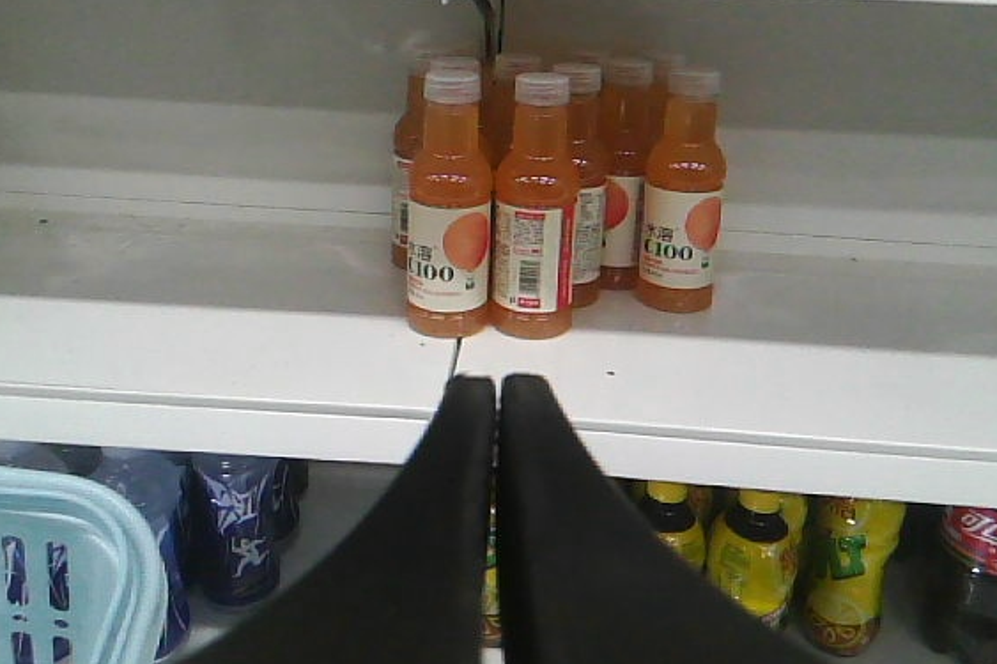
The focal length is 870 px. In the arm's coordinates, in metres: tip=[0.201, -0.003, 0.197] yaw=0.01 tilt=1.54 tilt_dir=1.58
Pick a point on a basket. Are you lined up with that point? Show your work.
Basket: pixel (59, 544)
Where the gripper would land if it went straight down: below the image
Offset right in the image ≈ -0.153 m
Offset up in the image ≈ 0.166 m
Image right, in the arm's axes = (cos(yaw), sin(yaw)) = (cos(0.01), sin(0.01)) = (1.000, 0.010)
Image up, in the arm's axes = (-sin(yaw), cos(yaw)) = (-0.010, 1.000)
Move = offset right * image right + offset up * image up = -0.153 * (1.000, 0.010) + 0.166 * (-0.010, 1.000) = (-0.155, 0.164) m
New position = tip + move = (0.201, -0.003) + (-0.155, 0.164) = (0.046, 0.161) m
Length of the move = sqrt((-0.155)^2 + 0.164^2) = 0.226 m
Lined up (within 0.02 m)? 0.226 >= 0.02, so no
